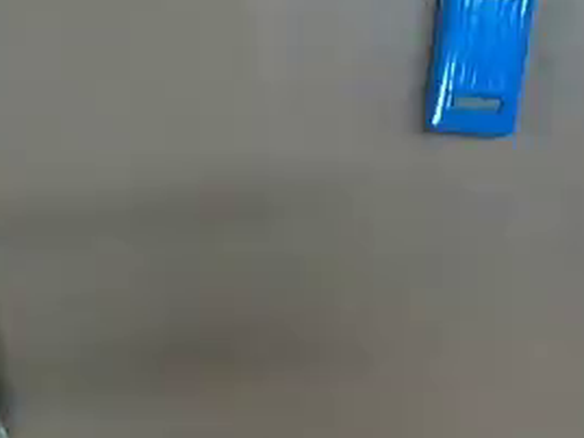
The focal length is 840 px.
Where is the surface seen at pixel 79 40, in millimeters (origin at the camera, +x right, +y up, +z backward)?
(-133, 112, -541)

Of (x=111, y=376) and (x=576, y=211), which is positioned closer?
(x=576, y=211)

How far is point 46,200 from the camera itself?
56.2cm

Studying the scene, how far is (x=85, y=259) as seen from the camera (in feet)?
1.862

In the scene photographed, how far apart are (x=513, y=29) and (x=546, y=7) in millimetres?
41

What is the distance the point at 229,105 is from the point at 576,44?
22.1 centimetres

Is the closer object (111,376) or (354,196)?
(354,196)

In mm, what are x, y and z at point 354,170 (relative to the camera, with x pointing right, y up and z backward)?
(41, 31, -544)

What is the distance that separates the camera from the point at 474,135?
0.527m

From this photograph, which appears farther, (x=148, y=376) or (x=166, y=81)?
(x=148, y=376)

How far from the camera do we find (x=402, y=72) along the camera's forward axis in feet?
1.741

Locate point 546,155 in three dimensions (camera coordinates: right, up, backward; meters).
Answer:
(0.163, 0.041, -0.533)

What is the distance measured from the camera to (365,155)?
54.2 cm

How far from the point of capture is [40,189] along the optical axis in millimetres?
561

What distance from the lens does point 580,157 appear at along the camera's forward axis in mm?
532

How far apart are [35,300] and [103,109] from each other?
0.138m

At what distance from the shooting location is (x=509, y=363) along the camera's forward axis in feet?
1.838

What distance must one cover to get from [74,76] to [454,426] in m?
0.343

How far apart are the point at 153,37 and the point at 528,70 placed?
0.236 metres

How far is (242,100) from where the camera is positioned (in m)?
0.541

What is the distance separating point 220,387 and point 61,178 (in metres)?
0.175
